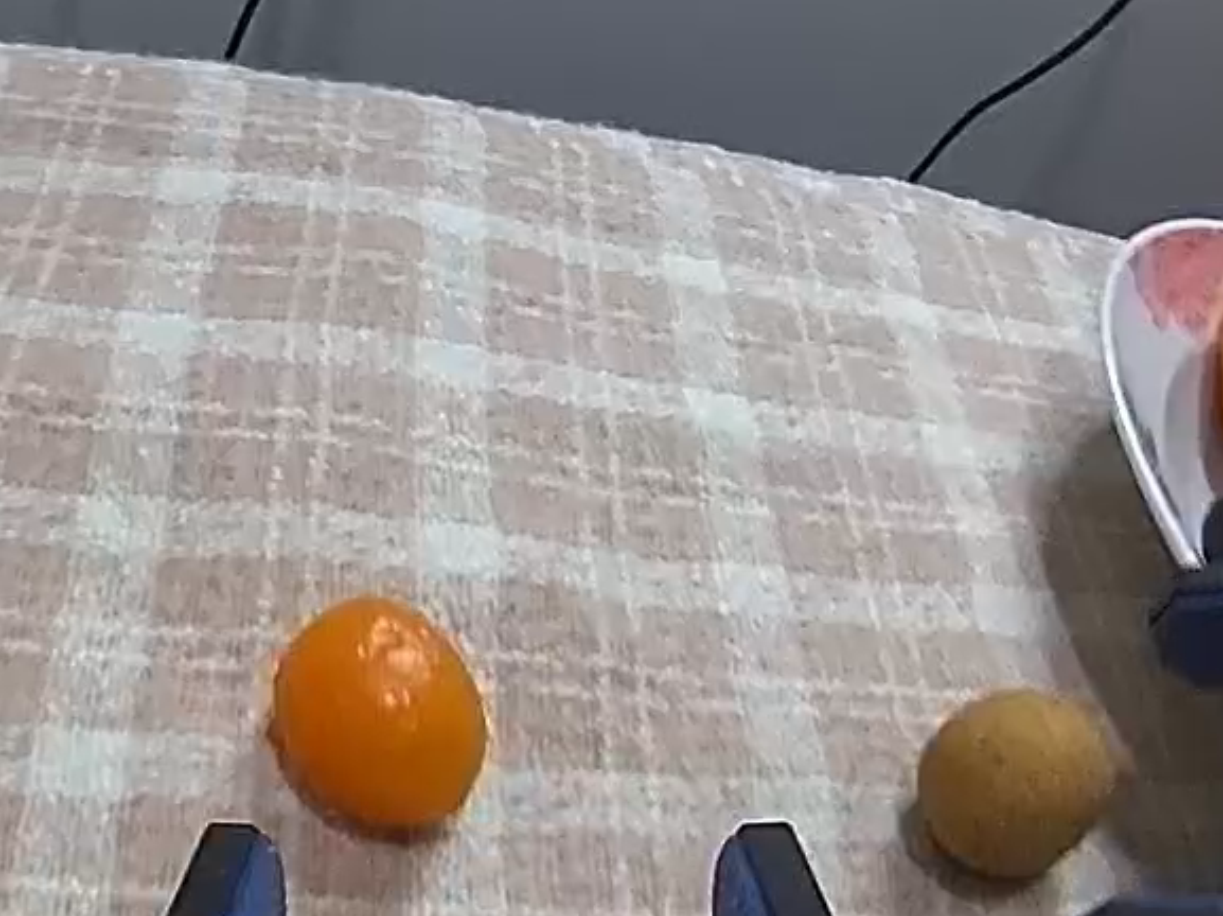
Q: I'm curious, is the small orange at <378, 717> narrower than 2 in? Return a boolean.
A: true
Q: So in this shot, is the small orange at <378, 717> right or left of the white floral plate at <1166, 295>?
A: left
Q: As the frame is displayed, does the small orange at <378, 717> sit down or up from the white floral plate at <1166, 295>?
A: down
